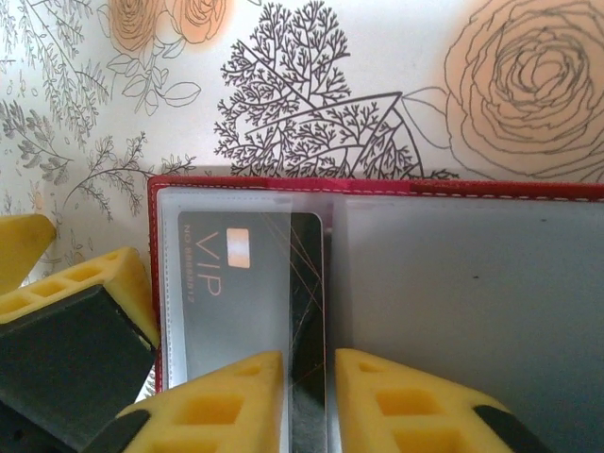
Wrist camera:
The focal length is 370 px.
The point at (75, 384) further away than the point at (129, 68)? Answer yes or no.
No.
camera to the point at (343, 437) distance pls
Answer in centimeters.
7.8 centimeters.
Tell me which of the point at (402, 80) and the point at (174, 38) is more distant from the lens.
The point at (174, 38).
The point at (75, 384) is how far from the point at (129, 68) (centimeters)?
11.8 centimeters.
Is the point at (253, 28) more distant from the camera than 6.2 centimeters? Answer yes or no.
Yes.
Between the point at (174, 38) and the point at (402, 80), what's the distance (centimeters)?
8.9 centimeters.
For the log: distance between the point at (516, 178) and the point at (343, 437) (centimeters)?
6.4 centimeters.
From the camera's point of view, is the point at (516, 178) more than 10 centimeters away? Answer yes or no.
No.
